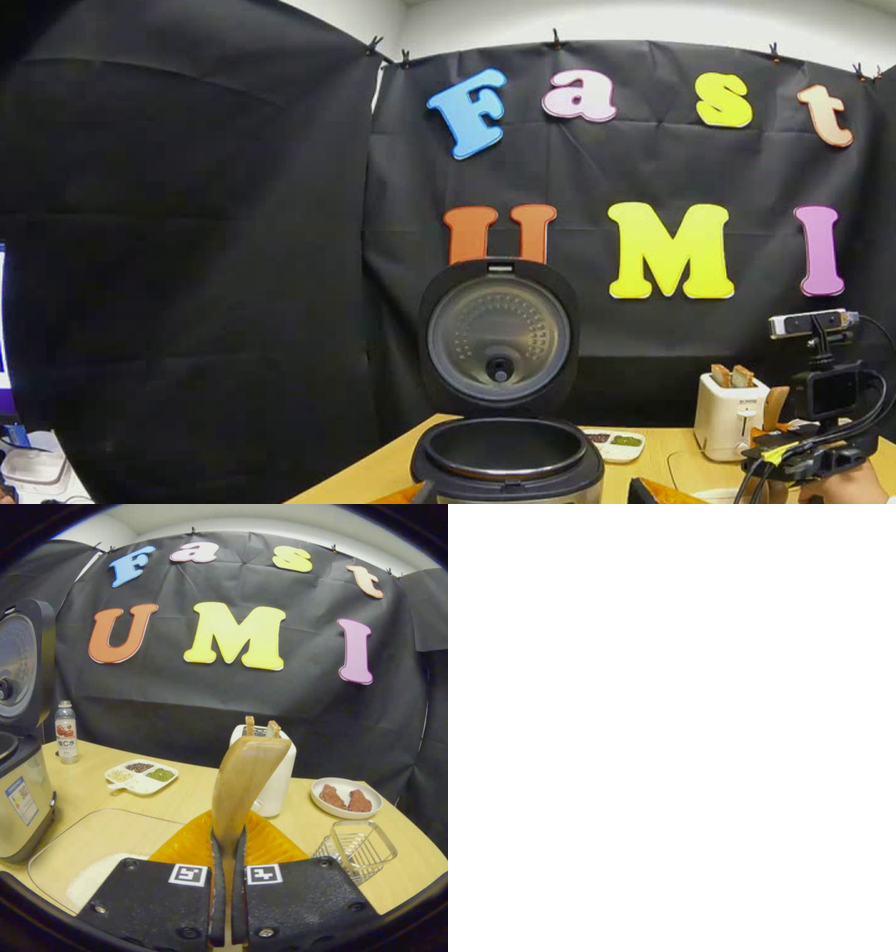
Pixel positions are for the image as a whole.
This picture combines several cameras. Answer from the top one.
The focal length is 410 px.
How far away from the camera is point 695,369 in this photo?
2.763 feet

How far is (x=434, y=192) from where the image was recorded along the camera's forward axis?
122.2cm

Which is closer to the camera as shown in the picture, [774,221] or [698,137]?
[774,221]

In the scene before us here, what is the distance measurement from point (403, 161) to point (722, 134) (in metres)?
1.009

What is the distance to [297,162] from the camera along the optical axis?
1.067 meters

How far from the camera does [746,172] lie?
0.922m

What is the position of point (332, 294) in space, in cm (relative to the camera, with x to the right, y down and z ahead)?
(-33.1, 12.2, 109.4)

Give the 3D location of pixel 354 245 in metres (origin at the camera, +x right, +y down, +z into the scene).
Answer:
(-0.286, -0.026, 1.184)

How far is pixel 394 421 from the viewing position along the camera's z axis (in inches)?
43.06

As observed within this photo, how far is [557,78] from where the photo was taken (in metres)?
1.188

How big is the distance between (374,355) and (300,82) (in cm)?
98.1

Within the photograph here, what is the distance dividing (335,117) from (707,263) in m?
1.218

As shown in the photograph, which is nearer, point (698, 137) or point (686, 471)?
point (686, 471)

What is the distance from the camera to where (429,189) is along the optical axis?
1.230 m

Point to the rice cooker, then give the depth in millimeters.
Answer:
[506, 484], 312 millimeters

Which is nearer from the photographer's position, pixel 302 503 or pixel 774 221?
pixel 302 503

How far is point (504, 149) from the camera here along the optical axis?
1.186 m

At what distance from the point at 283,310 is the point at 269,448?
15.83 inches
